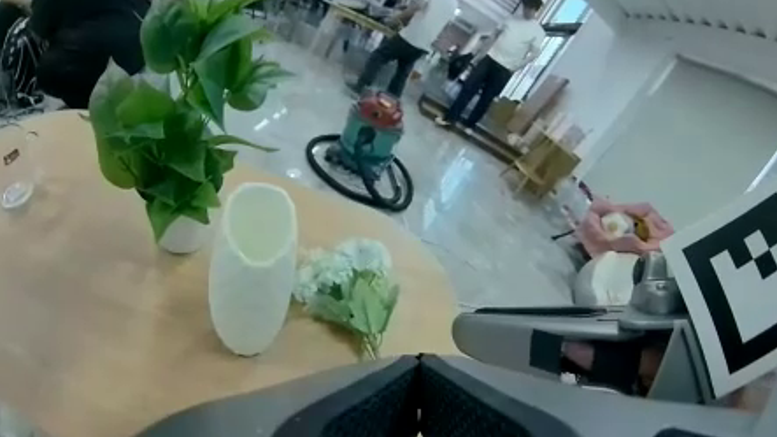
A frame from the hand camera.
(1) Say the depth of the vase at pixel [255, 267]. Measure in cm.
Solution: 16.1 cm from the camera.
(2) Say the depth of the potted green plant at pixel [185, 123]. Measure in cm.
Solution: 18.3 cm from the camera.
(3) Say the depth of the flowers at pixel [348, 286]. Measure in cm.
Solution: 31.4 cm from the camera.
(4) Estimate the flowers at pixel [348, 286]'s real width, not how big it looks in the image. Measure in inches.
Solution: Maybe 5.0 in.
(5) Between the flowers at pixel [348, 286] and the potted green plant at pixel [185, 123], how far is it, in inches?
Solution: Estimated: 9.6 in.
